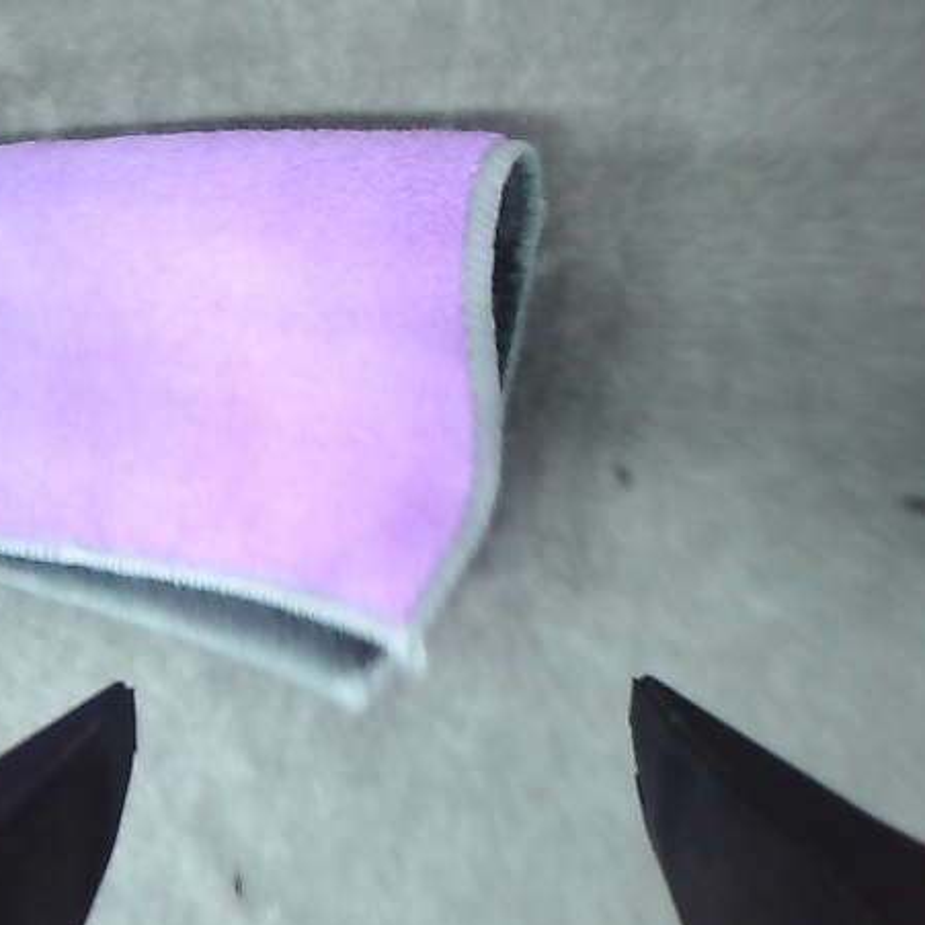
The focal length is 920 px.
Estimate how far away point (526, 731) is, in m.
0.206
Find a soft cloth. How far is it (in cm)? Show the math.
Position in the image: (183, 378)
Opposite edges: (169, 136), (169, 620)
Apparent span = 620 - 136 = 484 px
Physical span: about 12.2 cm
Depth = focal length * physical span / apparent span = 920 * 12.2 / 484 = 23.2 cm
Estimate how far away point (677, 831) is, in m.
0.108
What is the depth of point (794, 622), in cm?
17.8
